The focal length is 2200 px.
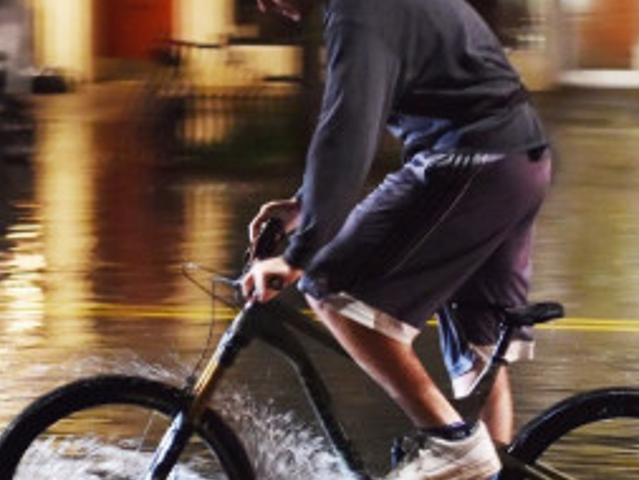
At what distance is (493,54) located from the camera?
540cm

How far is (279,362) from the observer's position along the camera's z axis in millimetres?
8682

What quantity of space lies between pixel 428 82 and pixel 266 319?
0.73 m

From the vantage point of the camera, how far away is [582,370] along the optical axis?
339 inches

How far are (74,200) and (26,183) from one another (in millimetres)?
923

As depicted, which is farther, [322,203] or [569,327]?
[569,327]

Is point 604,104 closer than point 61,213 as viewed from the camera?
No

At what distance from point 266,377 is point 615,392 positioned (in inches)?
124

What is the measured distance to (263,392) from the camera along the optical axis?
8.21 metres

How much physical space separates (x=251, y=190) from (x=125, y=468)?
863cm

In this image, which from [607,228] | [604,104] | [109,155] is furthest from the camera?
[604,104]

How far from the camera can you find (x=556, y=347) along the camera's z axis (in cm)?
907

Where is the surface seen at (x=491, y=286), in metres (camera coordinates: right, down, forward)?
(0.44, 0.12, 5.64)

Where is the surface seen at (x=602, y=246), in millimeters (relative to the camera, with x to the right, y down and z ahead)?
(1521, 33, 11785)

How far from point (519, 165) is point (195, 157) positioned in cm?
1032

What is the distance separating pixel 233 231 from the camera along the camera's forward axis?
12409mm

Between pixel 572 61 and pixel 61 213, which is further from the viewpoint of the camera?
pixel 572 61

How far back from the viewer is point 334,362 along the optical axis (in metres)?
7.50

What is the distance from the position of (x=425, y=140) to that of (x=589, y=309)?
15.0 feet

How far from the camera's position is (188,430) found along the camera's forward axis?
18.2 ft

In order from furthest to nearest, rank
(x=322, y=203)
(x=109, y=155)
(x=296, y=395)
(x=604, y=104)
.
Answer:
(x=604, y=104) → (x=109, y=155) → (x=296, y=395) → (x=322, y=203)

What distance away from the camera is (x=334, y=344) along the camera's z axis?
5563 millimetres

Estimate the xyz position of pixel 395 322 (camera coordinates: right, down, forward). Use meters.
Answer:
(0.19, 0.20, 5.37)
